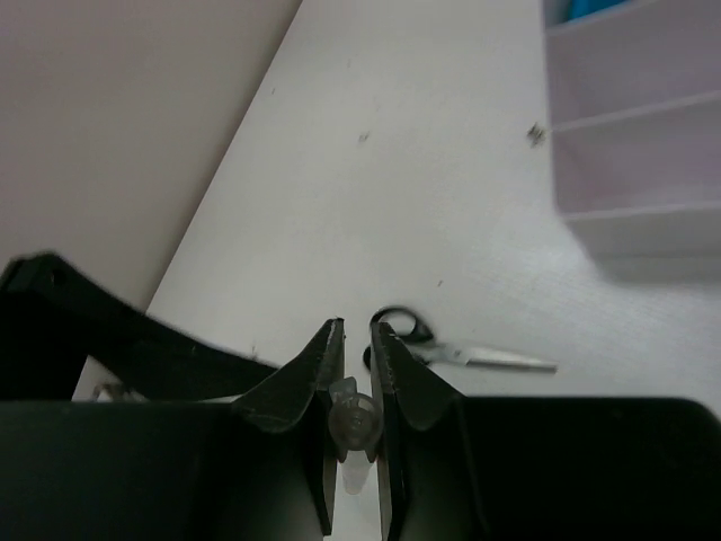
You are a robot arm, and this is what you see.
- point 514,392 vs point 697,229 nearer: Point 697,229.
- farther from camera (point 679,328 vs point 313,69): Point 313,69.
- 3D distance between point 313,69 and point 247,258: 28.3 cm.
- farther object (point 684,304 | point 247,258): Point 247,258.
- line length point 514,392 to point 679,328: 10.7 cm.
